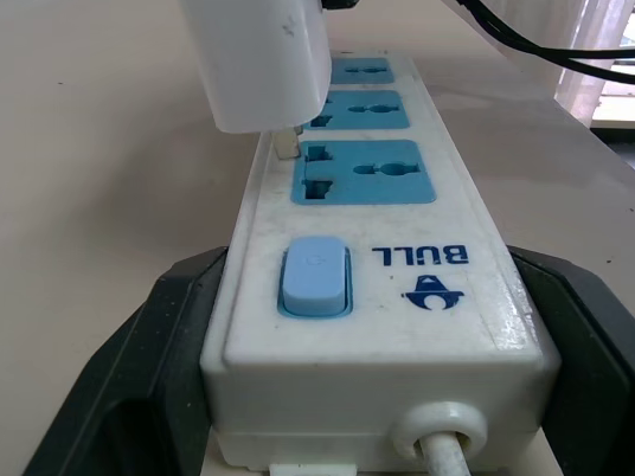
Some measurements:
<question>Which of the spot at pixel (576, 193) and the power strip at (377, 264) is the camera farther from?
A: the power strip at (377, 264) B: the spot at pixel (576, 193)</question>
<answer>B</answer>
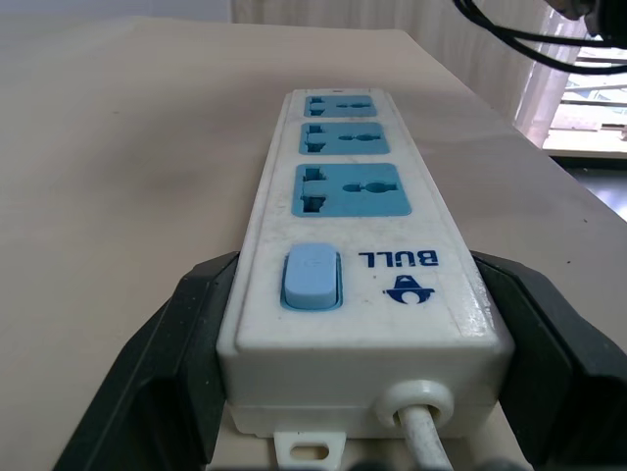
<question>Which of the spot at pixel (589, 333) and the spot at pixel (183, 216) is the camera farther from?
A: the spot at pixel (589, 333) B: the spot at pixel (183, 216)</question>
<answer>B</answer>
